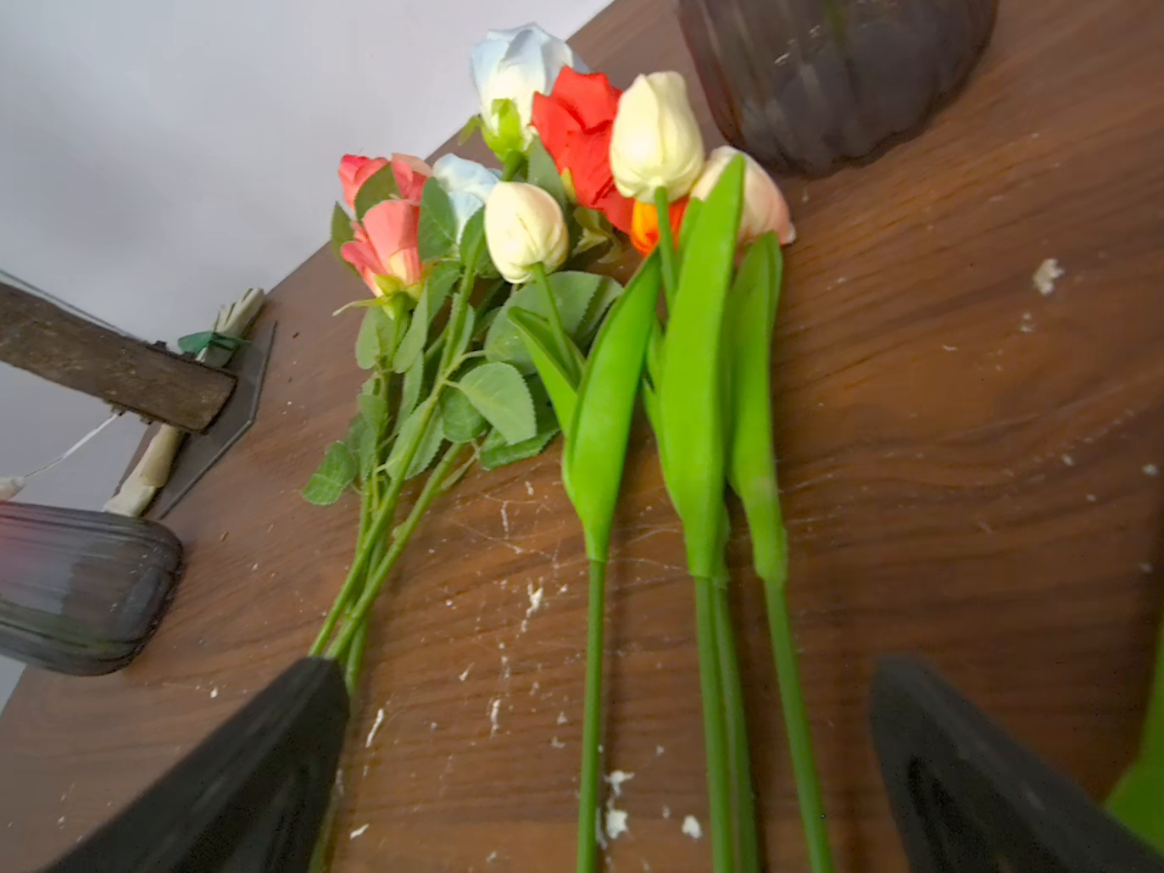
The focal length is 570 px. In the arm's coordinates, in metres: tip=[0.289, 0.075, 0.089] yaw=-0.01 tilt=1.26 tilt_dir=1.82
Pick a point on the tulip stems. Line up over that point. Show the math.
Tulip stems: at (711, 693)
Going straight down, the gripper lands at: (798, 762)
Offset right in the image ≈ -0.013 m
Offset up in the image ≈ 0.013 m
Image right, in the arm's axes = (cos(yaw), sin(yaw)) = (cos(-0.01), sin(-0.01)) = (1.000, -0.010)
Image up, in the arm's axes = (-sin(yaw), cos(yaw)) = (0.010, 1.000)
Move = offset right × image right + offset up × image up = -0.013 × (1.000, -0.010) + 0.013 × (0.010, 1.000) = (-0.013, 0.013) m
Goal = tip + move = (0.289, 0.075) + (-0.013, 0.013) = (0.276, 0.088) m
Length of the move = √((-0.013)² + 0.013²) = 0.018 m
Lined up to begin with (within 0.02 m)? 0.018 < 0.02, so yes
